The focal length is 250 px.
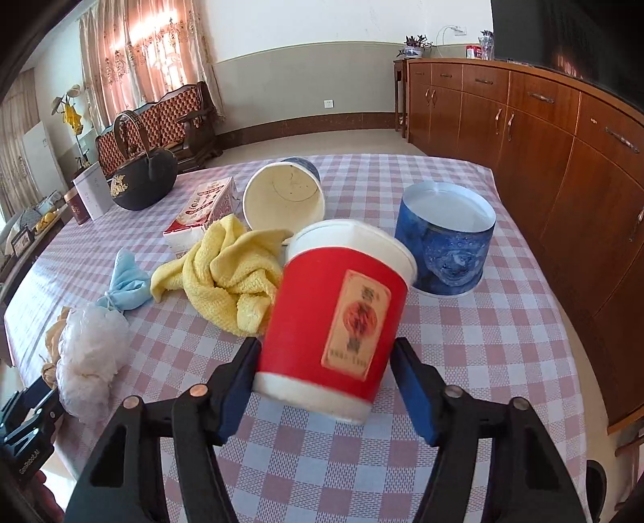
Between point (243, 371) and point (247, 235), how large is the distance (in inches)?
3.38

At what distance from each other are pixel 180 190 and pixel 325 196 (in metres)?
0.29

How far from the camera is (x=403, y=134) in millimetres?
1892

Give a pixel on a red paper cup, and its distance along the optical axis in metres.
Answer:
(338, 313), 0.092 metres

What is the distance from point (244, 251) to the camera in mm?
145

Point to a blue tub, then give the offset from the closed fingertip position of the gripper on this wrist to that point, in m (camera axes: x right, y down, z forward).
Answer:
[442,249], offset (0.071, -0.054, 0.010)

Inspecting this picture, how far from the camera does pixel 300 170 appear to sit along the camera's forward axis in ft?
0.58

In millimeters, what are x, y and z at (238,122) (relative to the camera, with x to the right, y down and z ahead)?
(-877, -1578, 2033)

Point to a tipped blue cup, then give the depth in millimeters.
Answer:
[283,197], 193 millimeters

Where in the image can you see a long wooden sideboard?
[543,141]

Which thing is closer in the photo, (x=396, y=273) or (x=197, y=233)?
(x=396, y=273)

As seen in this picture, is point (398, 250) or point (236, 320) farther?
point (236, 320)

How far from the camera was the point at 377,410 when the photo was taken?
4.52 inches

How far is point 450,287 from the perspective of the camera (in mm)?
154

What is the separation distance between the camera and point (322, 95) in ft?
6.29

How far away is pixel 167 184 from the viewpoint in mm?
356

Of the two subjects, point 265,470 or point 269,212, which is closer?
point 265,470

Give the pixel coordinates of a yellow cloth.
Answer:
(226, 277)

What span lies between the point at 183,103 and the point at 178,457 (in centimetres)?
268.8

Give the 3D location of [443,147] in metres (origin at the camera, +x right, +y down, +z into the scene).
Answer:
(0.768, -0.844, 1.300)

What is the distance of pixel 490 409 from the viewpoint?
0.212 ft

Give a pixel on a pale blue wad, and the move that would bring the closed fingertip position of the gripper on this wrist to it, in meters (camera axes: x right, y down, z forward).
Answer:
(126,285), offset (-0.187, -0.029, 0.049)

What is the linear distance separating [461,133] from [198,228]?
56.70 inches
